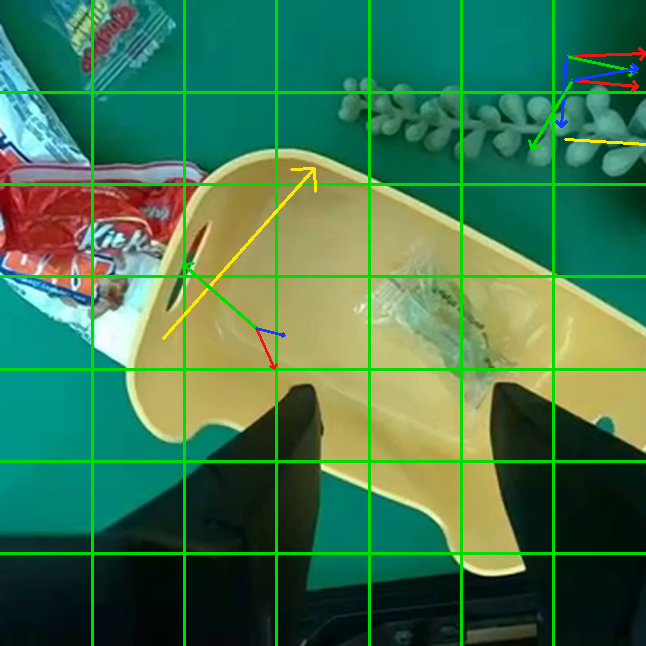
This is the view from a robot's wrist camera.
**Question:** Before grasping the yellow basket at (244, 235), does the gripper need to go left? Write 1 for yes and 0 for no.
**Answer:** 1

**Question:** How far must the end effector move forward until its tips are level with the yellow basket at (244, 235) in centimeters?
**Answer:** 11.4

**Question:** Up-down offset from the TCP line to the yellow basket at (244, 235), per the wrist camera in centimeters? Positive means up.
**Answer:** +1.0

